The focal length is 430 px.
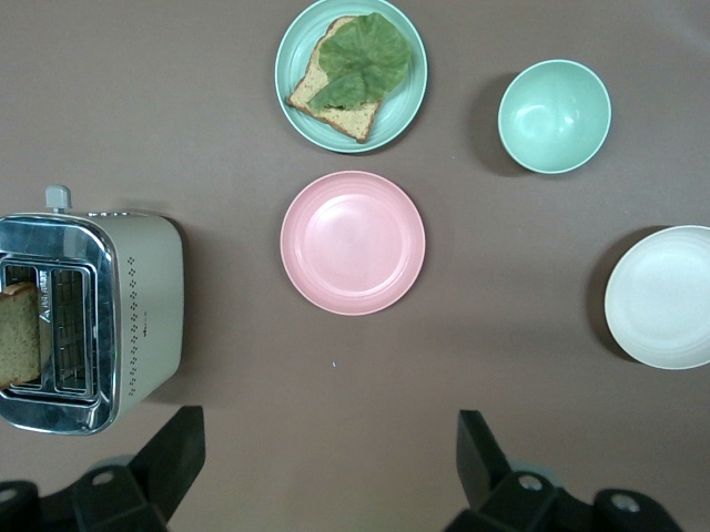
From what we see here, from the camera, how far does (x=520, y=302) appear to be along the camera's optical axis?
0.604 meters

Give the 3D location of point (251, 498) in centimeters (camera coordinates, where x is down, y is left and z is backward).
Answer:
(35.9, 16.9, -67.4)

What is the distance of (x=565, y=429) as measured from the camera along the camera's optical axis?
62.5cm

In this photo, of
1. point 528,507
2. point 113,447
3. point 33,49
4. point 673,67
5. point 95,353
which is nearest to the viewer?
point 528,507

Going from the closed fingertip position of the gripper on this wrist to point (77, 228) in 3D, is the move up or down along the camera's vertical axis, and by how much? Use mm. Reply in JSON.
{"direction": "up", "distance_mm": 106}

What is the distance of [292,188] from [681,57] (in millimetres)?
535

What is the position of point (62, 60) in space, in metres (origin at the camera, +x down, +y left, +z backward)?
(-0.294, 0.412, -0.594)

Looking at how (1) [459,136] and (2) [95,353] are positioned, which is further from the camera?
(1) [459,136]

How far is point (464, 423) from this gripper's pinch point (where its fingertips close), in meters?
0.052

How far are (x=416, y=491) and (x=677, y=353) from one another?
1.376 ft

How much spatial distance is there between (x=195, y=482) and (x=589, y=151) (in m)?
0.746

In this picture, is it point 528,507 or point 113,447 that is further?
point 113,447

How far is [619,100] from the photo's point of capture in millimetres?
559

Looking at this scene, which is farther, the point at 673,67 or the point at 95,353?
the point at 673,67

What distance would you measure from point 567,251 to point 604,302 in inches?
3.51

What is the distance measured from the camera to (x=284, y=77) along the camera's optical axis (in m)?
0.568

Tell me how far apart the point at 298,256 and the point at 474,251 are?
24.5 cm

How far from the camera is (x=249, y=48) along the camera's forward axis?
57.8 centimetres

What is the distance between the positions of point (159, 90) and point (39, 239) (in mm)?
266

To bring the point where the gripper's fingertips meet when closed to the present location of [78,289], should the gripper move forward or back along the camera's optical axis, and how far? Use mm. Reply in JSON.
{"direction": "forward", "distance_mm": 308}

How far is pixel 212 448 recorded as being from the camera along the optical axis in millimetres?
665

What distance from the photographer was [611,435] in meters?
0.622

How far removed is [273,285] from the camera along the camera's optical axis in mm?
624

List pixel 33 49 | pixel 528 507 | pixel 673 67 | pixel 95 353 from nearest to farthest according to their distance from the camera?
pixel 528 507 < pixel 95 353 < pixel 673 67 < pixel 33 49

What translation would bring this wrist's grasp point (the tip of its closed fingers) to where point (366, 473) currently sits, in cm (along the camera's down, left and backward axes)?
(24.9, -2.3, -49.2)

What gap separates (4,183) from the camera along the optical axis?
2.044 feet

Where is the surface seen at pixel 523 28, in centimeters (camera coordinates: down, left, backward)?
(-31.6, -21.4, -55.5)
